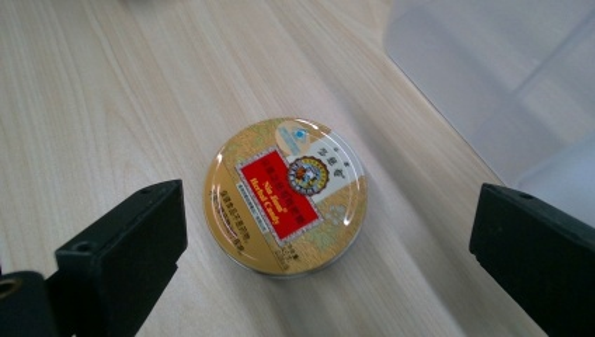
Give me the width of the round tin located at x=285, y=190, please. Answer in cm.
6.7 cm
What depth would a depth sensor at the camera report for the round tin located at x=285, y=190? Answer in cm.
13.0 cm
